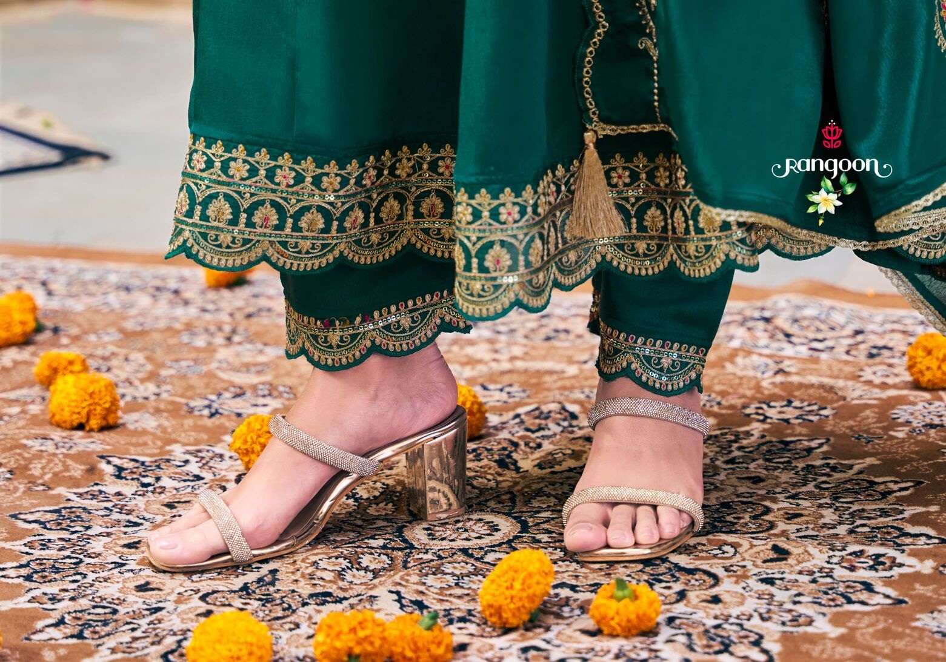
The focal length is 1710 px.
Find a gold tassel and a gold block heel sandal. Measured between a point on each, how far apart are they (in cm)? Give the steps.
Gold tassel: pixel (592, 198), depth ≈ 111.4 cm
Gold block heel sandal: pixel (354, 469), depth ≈ 118.4 cm
Gap in the image plane ≈ 24.3 cm
Depth gap = 118.4 − 111.4 = 7.0 cm
Distance = √(gap in the image plane² + depth gap²) = √(24.3² + 7.0²) = 25.3 cm
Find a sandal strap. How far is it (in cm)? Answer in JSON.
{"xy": [634, 498], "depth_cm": 115.9}
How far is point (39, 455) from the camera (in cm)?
136.4
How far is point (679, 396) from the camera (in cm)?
121.6
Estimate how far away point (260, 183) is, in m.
1.103
